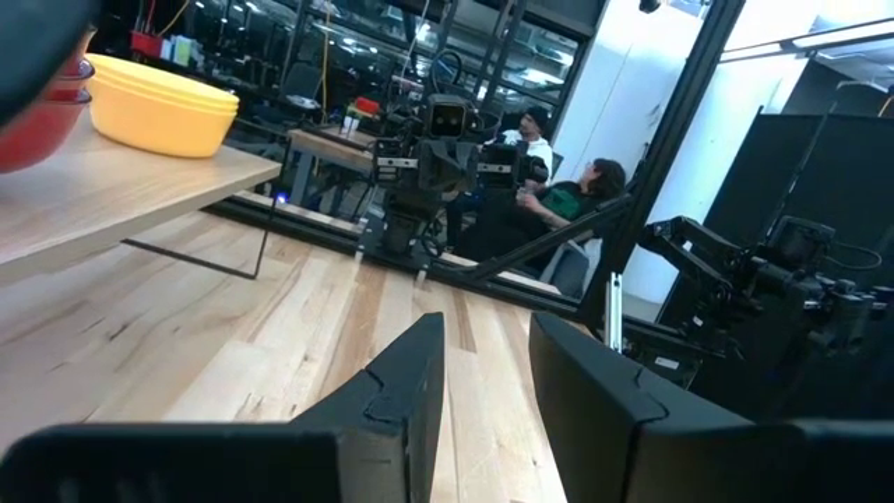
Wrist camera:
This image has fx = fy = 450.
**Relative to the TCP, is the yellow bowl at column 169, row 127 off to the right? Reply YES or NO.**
NO

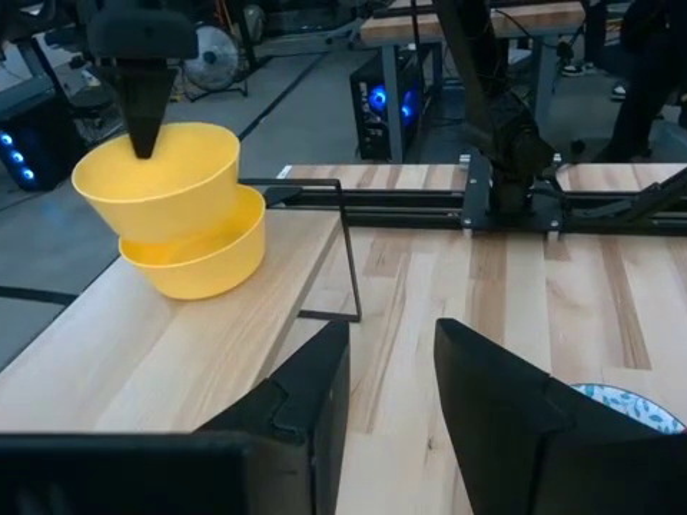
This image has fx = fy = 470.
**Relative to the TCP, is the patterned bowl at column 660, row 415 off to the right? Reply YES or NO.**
YES

